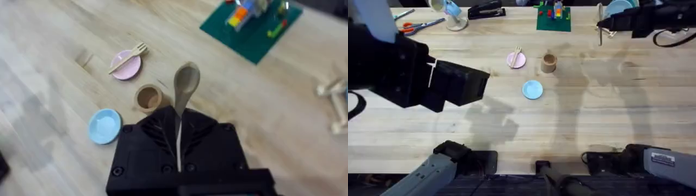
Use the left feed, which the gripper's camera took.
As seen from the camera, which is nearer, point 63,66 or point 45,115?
point 45,115

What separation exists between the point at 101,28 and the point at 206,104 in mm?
370

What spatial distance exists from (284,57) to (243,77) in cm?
9.1

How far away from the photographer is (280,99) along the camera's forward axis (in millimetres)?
383

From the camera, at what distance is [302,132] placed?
0.357m

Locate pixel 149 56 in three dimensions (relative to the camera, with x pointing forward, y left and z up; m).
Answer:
(0.485, 0.065, 0.093)

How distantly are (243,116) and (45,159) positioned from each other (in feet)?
1.477

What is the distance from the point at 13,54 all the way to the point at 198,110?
0.596 m

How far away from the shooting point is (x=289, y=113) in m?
0.372

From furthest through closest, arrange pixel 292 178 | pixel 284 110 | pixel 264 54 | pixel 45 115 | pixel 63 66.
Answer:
1. pixel 63 66
2. pixel 45 115
3. pixel 264 54
4. pixel 284 110
5. pixel 292 178

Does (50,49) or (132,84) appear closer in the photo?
(132,84)

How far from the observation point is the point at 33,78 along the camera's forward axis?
55.4cm

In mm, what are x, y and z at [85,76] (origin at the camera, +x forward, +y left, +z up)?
(512, 233, 48)

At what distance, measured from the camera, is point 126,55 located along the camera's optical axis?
19.58 inches

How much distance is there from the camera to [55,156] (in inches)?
17.93

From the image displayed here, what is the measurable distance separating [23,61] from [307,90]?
0.738 meters

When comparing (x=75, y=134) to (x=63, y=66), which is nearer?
(x=75, y=134)

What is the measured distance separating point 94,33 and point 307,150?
0.567 metres

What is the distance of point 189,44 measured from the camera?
1.540ft

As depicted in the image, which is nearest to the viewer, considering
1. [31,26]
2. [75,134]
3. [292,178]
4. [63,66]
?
[292,178]

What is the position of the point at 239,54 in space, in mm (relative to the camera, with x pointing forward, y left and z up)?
(429, -136, 87)

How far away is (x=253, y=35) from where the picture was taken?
434 mm

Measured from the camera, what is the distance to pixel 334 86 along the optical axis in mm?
353
